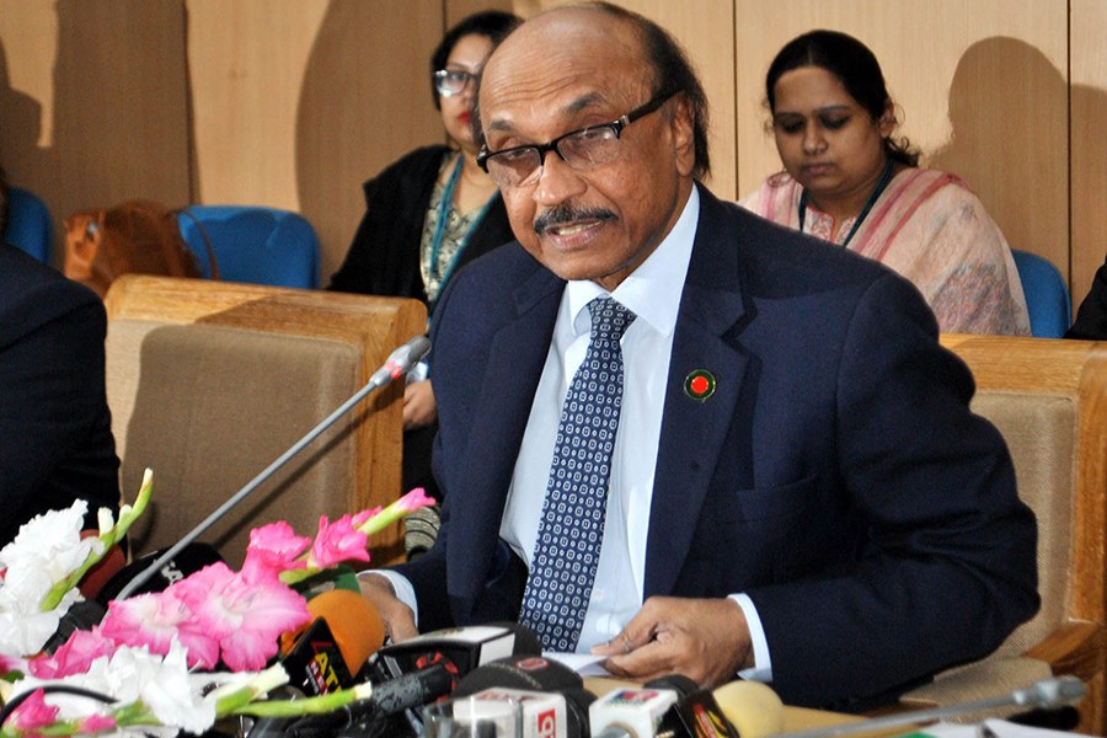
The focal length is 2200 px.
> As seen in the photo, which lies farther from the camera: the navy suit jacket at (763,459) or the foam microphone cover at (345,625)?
navy suit jacket
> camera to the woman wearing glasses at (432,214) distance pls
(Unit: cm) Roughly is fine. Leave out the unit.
402
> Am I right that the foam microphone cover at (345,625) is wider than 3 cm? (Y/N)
Y
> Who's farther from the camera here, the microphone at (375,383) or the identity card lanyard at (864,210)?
identity card lanyard
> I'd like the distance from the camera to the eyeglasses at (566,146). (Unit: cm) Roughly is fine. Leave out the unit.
205
